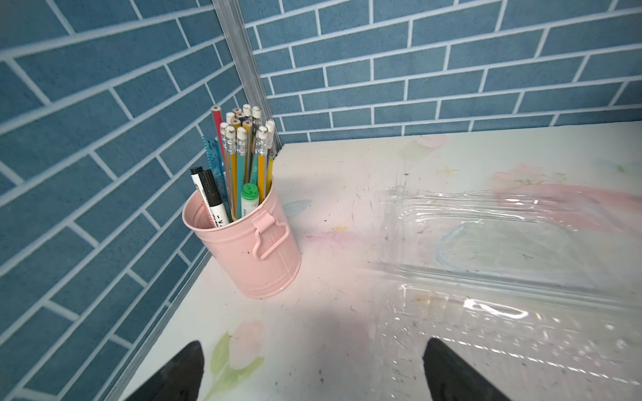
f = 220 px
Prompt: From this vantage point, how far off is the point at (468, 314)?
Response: Close to 21.3 cm.

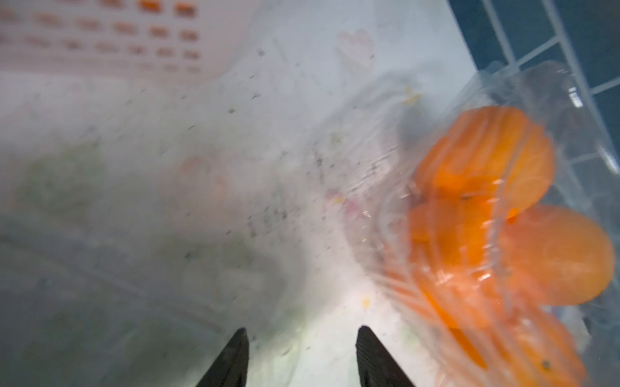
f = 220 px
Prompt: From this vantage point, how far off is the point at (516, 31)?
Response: Close to 25.0 cm.

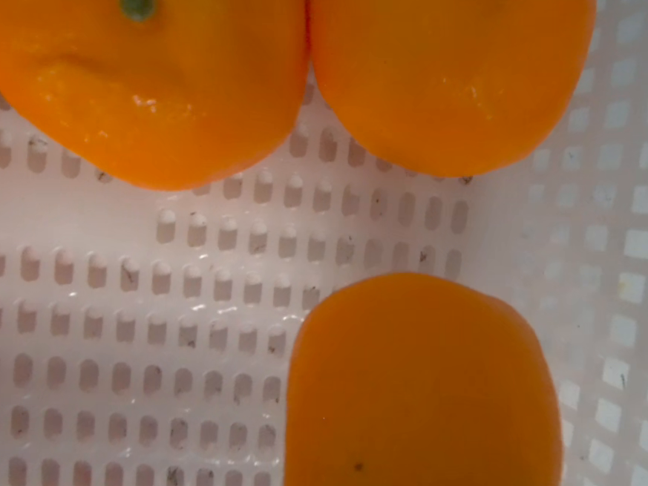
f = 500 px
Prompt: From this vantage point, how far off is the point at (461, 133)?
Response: Close to 11.6 cm.

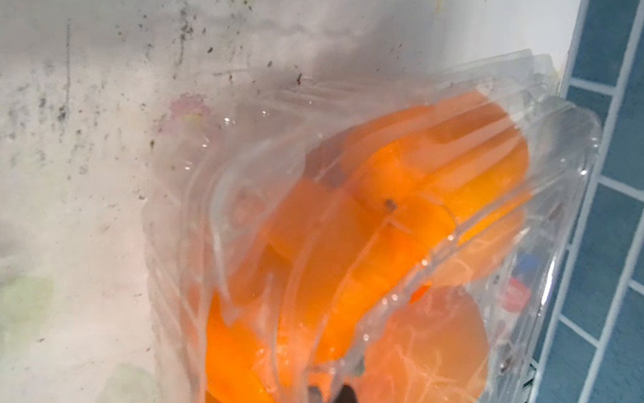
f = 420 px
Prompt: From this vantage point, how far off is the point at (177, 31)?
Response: Close to 14.1 cm.

